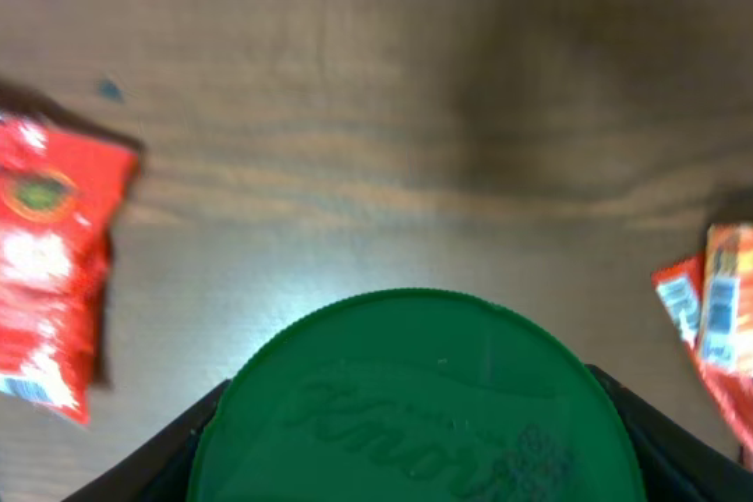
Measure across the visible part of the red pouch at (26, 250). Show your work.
Physical span ~ 14.5 cm
Edges: (1, 389), (49, 128)
Span in the image = sqrt((49 - 1)**2 + (389 - 128)**2) = 265 px
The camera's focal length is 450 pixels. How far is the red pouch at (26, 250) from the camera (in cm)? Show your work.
Depth = focal length * physical span / span in the image = 450 * 14.5 / 265 = 24.6 cm
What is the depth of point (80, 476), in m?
0.28
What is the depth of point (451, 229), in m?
0.25
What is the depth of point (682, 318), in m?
0.25
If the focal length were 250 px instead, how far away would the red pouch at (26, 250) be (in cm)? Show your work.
Depth = focal length * physical span / span in the image = 250 * 14.5 / 265 = 13.7 cm
